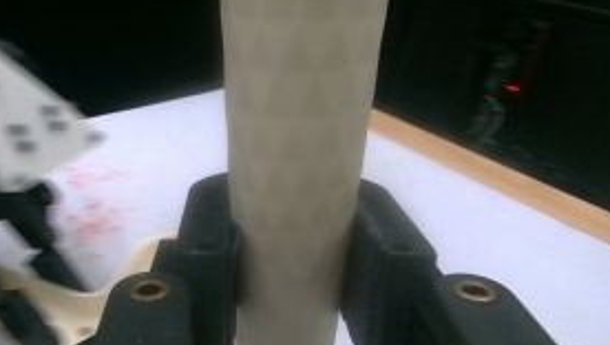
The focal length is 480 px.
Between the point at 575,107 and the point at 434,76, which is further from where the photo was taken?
the point at 575,107

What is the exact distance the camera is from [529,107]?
1.907 metres

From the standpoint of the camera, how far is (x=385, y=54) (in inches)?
58.24

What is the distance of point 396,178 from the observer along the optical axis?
1.521ft

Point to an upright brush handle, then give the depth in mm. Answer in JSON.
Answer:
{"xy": [306, 102], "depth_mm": 72}

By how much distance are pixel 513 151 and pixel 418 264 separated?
2.060 meters

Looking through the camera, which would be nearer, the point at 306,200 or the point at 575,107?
the point at 306,200

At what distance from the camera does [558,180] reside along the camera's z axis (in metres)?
1.835

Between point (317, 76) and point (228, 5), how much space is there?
17 millimetres

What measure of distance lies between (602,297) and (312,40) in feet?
1.203

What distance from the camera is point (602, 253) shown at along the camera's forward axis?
15.83 inches

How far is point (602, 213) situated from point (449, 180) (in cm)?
14.8

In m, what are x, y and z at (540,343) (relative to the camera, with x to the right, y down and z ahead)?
(0.029, 0.022, 0.063)

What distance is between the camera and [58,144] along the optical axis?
199 mm

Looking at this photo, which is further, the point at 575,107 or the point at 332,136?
the point at 575,107

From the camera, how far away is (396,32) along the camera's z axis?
56.91 inches

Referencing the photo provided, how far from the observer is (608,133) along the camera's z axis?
1658 millimetres

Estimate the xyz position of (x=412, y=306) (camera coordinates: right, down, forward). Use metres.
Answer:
(0.017, 0.022, 0.079)
